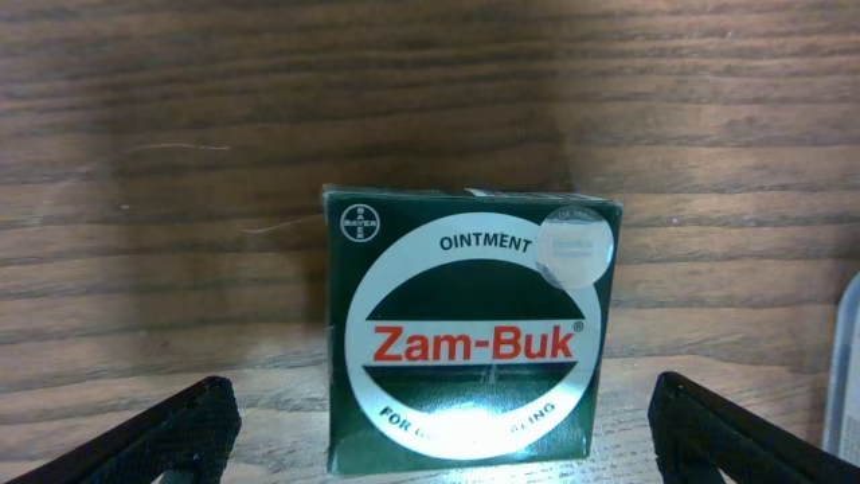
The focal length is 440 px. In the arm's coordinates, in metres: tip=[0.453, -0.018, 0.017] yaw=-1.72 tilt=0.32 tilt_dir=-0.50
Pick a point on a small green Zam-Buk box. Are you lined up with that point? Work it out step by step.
Small green Zam-Buk box: pixel (470, 277)
Going straight down, the gripper lands at: (429, 397)
Gap right in the picture ≈ 0.008 m
Gap up in the picture ≈ 0.027 m
Picture right, in the arm's axes = (cos(yaw), sin(yaw)) = (cos(-1.72), sin(-1.72)) = (-0.149, -0.989)
Picture up, in the arm's axes = (-sin(yaw), cos(yaw)) = (0.989, -0.149)
Move = gap right × picture right + gap up × picture up = 0.008 × (-0.149, -0.989) + 0.027 × (0.989, -0.149) = (0.026, -0.012) m
Target = tip + move = (0.453, -0.018) + (0.026, -0.012) = (0.479, -0.030) m
Length of the move = √(0.026² + (-0.012)²) = 0.029 m
Lined up (within 0.02 m)? 0.029 ≥ 0.02, so no
